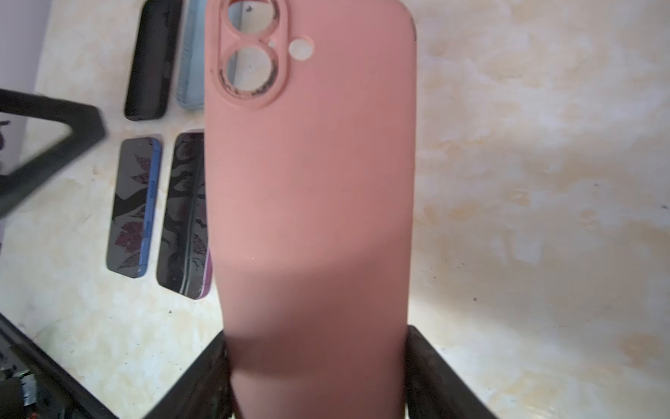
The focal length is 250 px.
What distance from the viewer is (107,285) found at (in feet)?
0.956

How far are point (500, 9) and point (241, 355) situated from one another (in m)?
0.220

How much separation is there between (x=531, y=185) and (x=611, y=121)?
0.045 meters

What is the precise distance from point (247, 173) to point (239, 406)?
6.9cm

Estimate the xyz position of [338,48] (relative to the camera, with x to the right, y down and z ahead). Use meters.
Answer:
(0.001, -0.042, 0.068)

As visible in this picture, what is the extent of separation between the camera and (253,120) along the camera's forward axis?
68mm

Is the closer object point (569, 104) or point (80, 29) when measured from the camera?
point (569, 104)

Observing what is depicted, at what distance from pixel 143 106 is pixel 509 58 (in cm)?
36.3

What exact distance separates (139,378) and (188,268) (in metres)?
0.131

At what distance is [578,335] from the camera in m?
0.137

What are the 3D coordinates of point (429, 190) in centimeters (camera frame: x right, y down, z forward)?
(6.0, -1.2, 16.6)

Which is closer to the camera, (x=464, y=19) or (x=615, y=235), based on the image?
(x=615, y=235)

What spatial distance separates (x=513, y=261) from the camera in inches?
5.84

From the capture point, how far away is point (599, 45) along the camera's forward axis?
141 mm

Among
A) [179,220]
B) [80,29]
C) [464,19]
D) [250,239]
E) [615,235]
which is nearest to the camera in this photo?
[250,239]

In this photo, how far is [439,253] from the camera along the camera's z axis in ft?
0.531

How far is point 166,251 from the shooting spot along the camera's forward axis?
246 millimetres

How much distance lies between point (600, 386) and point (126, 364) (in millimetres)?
380

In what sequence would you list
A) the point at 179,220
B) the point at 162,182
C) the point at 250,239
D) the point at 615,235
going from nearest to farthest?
the point at 250,239 → the point at 615,235 → the point at 179,220 → the point at 162,182

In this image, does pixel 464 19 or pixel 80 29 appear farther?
pixel 80 29

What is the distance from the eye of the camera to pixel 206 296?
23.0 cm

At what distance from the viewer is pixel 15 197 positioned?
0.111 metres

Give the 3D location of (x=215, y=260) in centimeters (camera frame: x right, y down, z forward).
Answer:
(-3.8, 1.5, 7.7)
